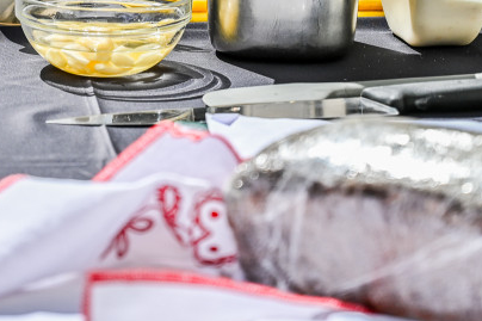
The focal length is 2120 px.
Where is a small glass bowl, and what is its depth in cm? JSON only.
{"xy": [103, 22], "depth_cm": 197.2}
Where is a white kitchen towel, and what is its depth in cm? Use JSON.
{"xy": [82, 227], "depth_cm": 159.3}
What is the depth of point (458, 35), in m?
2.056
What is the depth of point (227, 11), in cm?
201.2
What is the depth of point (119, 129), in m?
1.856
